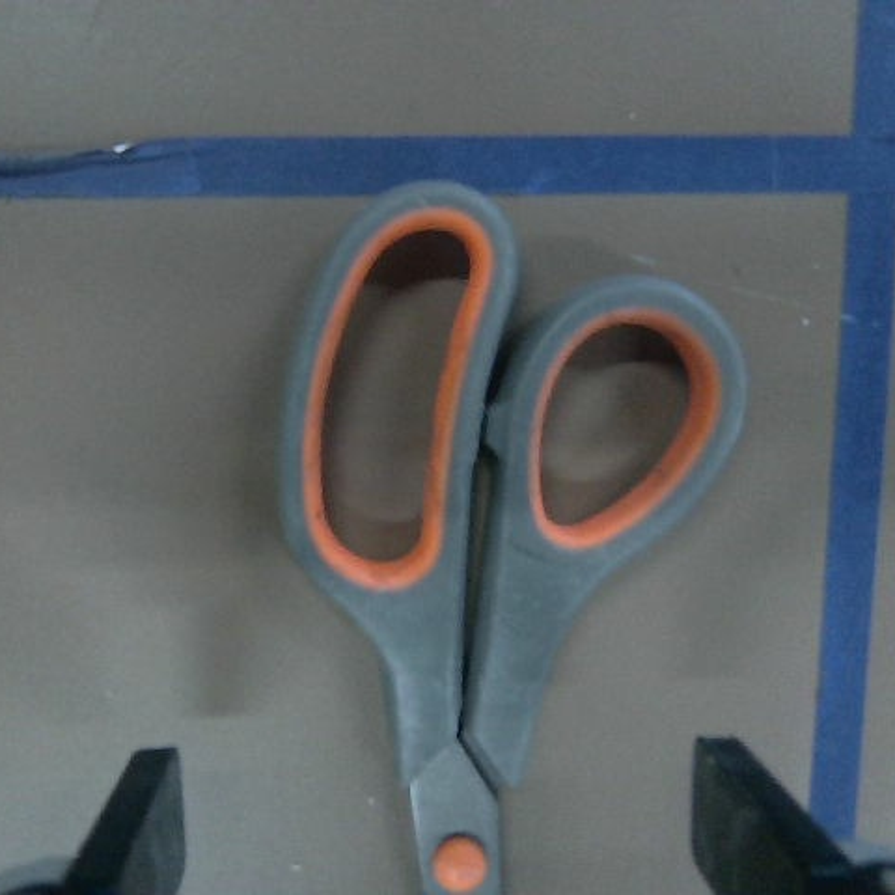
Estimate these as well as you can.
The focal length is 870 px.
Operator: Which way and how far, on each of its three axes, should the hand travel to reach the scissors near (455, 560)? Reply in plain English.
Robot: That's 0.3 centimeters right, 4.0 centimeters up and 0.9 centimeters back.
